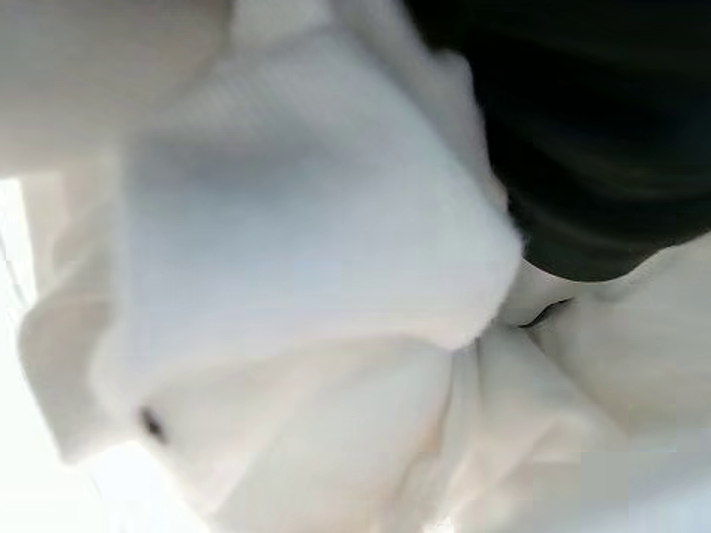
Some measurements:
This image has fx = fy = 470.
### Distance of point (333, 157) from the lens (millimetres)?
The depth is 56mm.

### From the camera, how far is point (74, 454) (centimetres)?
Its depth is about 6.9cm.

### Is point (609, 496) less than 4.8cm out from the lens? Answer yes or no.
No.

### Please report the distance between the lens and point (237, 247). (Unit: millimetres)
Estimated at 54mm.

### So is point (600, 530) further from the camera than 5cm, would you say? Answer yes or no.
Yes.

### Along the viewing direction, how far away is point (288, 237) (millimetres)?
That's 55mm.

